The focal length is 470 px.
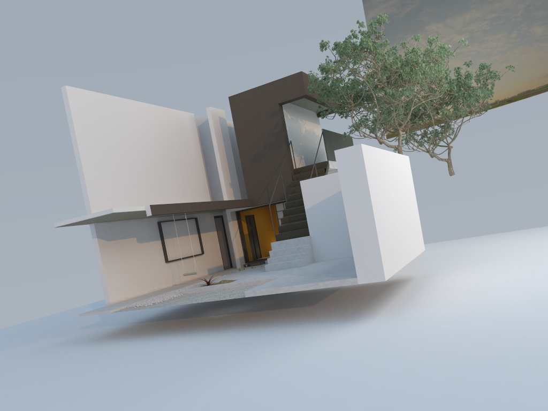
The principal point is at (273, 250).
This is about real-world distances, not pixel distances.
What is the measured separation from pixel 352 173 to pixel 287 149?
7.49 meters

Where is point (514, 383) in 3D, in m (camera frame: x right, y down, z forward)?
(2.28, 1.27, 4.49)

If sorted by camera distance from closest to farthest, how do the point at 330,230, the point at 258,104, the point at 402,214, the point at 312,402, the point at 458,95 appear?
the point at 312,402
the point at 402,214
the point at 330,230
the point at 258,104
the point at 458,95

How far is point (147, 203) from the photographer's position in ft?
46.9

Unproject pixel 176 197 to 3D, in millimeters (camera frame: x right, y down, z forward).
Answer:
(-3203, -1746, 15579)

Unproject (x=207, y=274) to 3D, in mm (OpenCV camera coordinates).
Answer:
(-2318, 857, 16440)

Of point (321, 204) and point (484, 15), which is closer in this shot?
point (321, 204)

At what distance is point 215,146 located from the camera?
1673cm

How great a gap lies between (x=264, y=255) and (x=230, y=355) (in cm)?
1112

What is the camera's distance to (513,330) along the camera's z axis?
20.1ft

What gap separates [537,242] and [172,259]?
11063 mm

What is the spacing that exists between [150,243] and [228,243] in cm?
428

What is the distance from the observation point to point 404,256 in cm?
959

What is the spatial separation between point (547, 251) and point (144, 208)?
10.2 metres

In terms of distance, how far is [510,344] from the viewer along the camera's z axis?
18.4 feet

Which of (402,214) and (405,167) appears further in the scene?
(405,167)

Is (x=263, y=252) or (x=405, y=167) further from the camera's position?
(x=263, y=252)

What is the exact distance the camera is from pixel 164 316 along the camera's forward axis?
43.8 feet

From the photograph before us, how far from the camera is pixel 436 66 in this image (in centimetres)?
1192

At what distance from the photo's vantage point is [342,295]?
11.3m

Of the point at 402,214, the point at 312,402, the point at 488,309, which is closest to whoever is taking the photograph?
the point at 312,402

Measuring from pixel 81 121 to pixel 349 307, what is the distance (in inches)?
336

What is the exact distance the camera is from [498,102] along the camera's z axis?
2214cm
